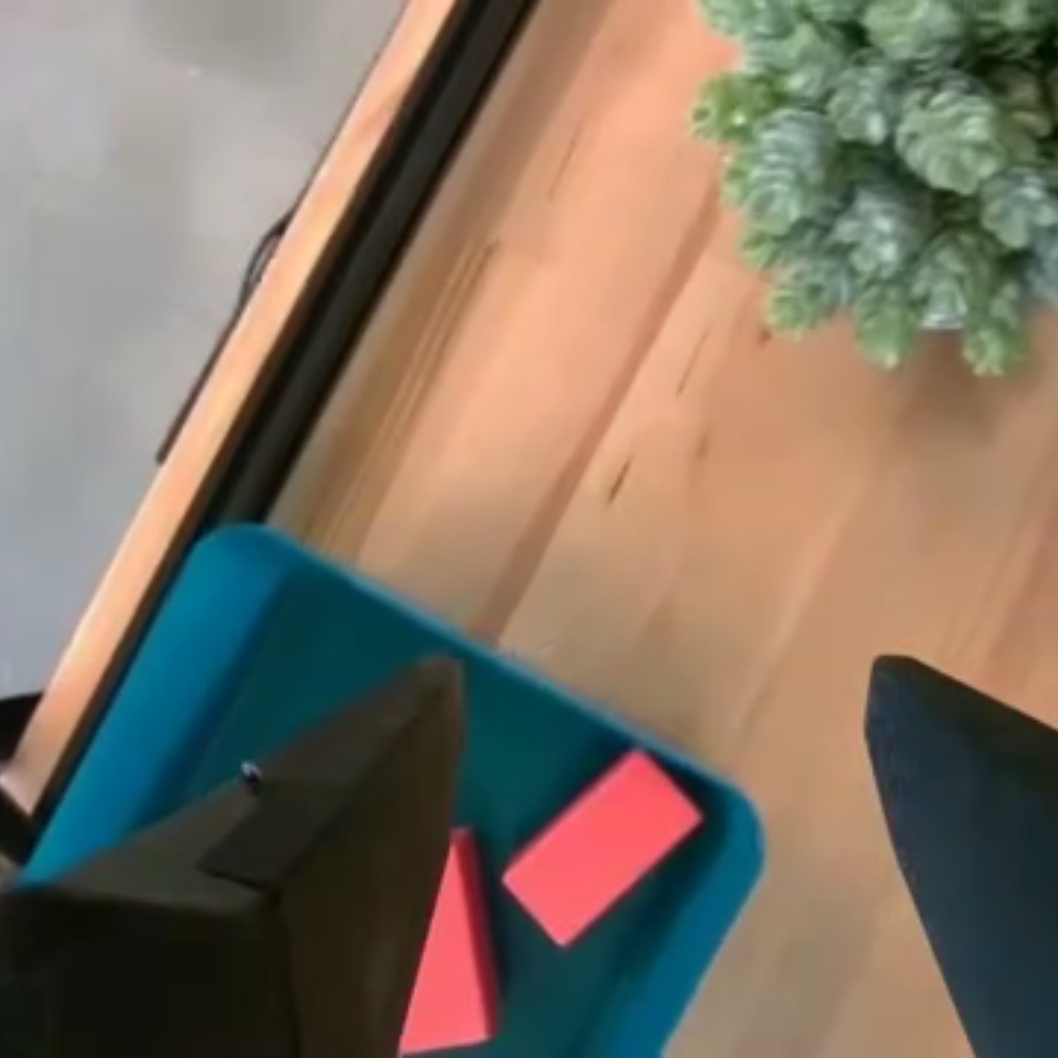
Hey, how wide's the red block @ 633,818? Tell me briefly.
A grasp on the red block @ 633,818 requires a jaw opening of about 31 mm.
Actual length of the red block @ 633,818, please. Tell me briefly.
Measured end to end, the red block @ 633,818 is approximately 61 mm.
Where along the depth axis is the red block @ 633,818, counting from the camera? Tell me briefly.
The red block @ 633,818 sits 297 mm from the camera.
